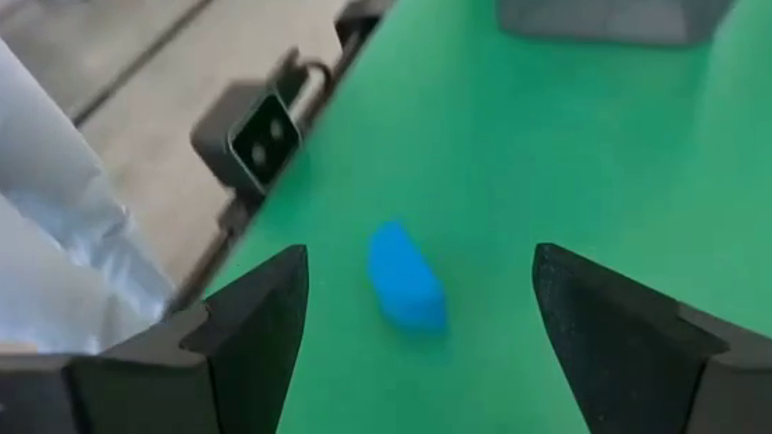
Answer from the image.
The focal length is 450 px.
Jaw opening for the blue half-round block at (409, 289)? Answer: 0.9 inches
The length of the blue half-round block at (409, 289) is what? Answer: 1.8 inches
